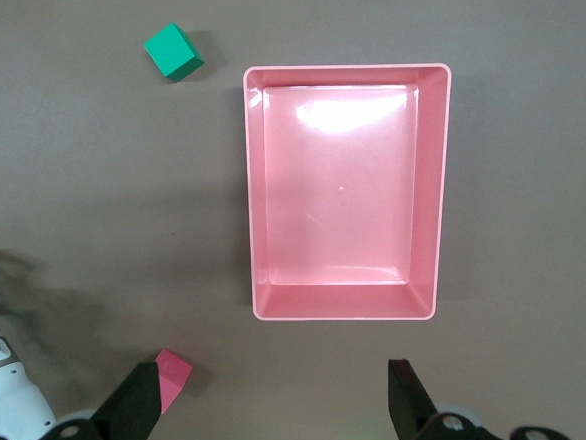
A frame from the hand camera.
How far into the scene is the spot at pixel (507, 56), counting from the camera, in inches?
20.6
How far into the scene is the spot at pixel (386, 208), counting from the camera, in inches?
22.8
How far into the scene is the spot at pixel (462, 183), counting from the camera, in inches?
22.3
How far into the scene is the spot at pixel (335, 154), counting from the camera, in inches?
22.3
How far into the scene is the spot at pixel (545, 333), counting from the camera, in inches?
24.1
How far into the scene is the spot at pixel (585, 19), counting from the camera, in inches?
20.0
